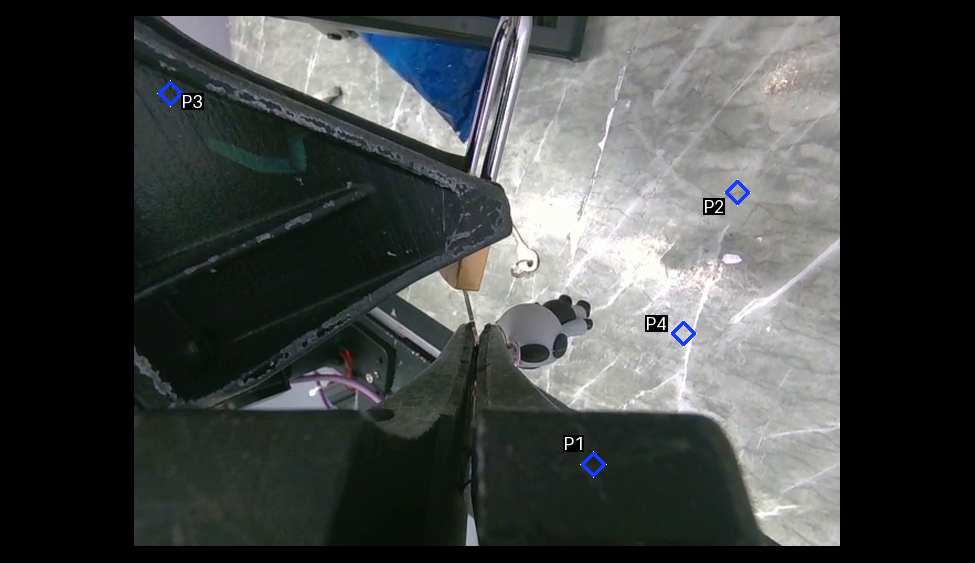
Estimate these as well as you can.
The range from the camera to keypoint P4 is 9.4 in.
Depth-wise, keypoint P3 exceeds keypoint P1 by 1.6 in.
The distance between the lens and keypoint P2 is 8.2 in.
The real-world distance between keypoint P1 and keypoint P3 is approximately 3.4 in.
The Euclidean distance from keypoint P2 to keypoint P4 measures 3.1 in.
